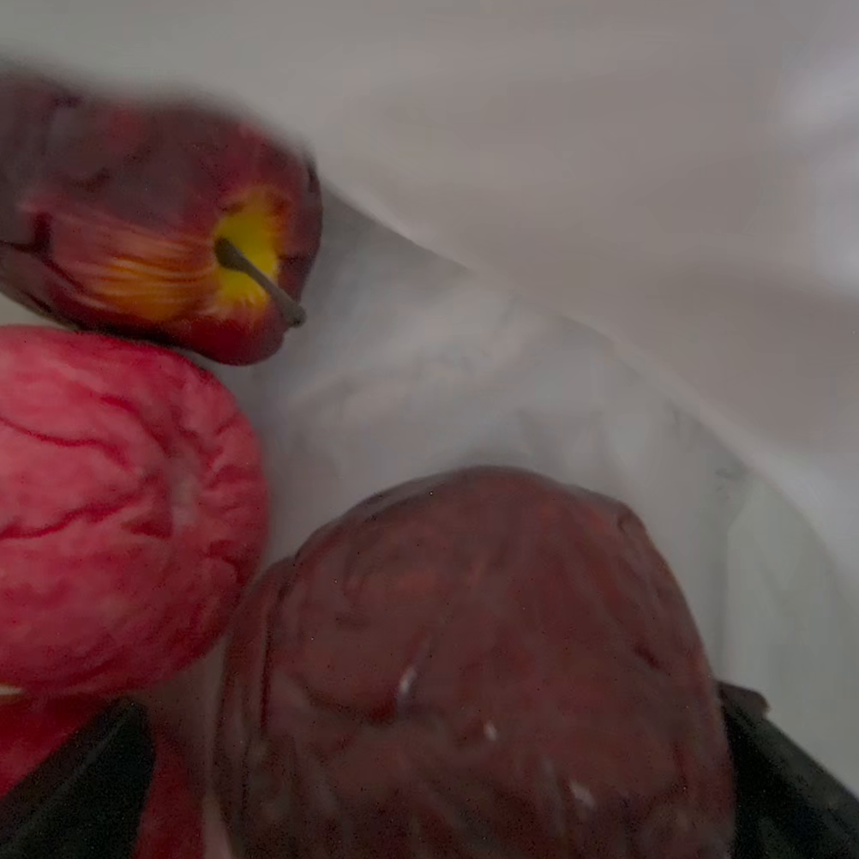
If the white plastic bag at <730, 144> were pushed to the left in the image, would it end up nearer the photo's centre?
=> yes
Which half of the photo, right or left, would you crop off to keep the pinkish-red apple at <64, 510>?
=> right
